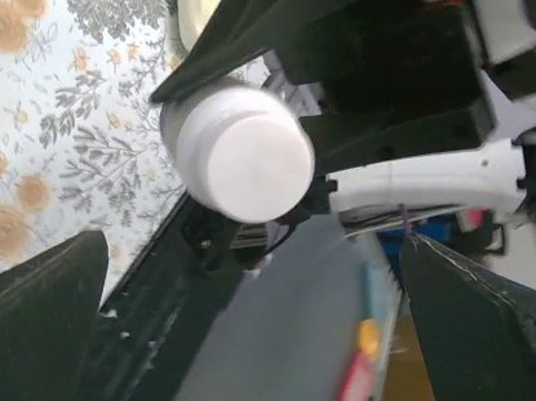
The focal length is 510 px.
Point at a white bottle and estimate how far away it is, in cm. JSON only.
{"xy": [240, 151], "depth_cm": 17.2}
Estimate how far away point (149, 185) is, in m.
0.526
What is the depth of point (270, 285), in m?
0.688
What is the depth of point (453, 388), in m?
0.110
